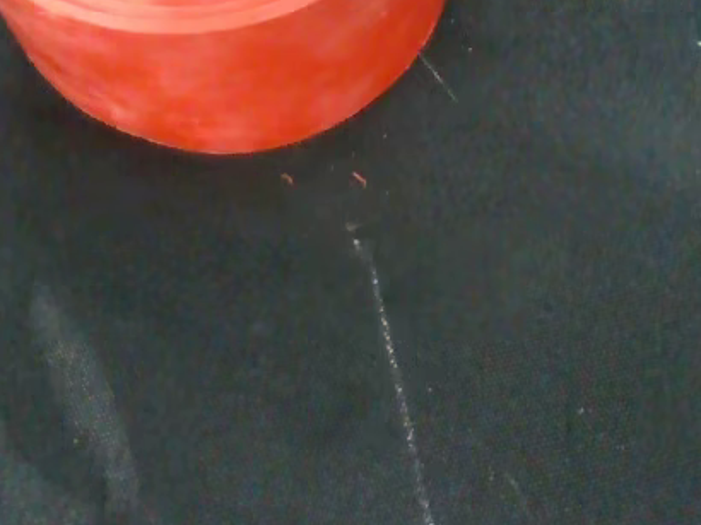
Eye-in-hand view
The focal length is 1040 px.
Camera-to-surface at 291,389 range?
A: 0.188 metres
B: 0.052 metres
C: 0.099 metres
A: 0.188 metres
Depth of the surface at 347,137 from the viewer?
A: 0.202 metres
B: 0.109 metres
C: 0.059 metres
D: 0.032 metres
A: 0.202 metres
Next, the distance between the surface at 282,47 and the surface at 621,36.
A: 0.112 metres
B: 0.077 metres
B: 0.077 metres
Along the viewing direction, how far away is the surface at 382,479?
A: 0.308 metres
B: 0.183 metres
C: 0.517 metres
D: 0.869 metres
B: 0.183 metres
